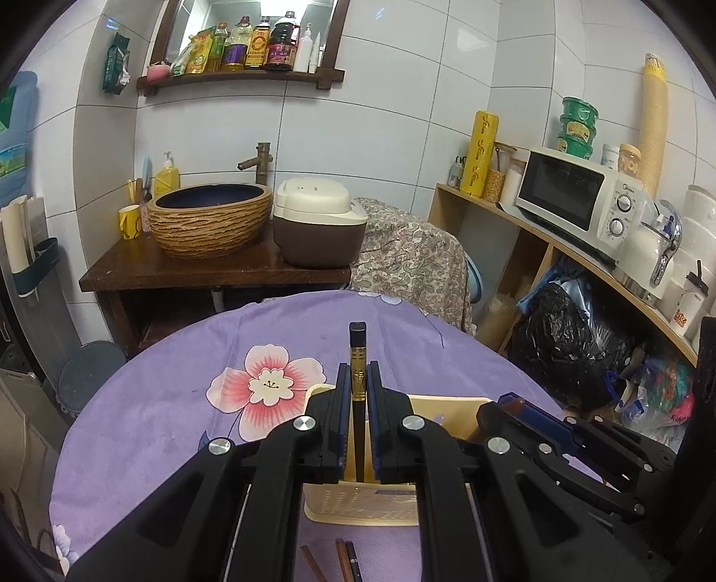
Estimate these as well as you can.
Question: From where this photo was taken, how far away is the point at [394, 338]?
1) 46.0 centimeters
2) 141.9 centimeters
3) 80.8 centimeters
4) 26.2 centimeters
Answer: 1

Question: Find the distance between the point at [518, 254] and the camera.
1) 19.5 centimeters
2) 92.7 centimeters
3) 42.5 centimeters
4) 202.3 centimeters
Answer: 2

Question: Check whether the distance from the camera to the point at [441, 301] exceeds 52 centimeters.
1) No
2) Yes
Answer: 2

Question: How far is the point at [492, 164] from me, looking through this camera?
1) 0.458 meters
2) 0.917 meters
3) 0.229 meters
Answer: 2

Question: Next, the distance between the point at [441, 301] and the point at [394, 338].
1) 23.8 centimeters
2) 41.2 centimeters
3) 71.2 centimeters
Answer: 2

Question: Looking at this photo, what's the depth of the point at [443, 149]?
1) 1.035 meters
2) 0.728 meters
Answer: 1

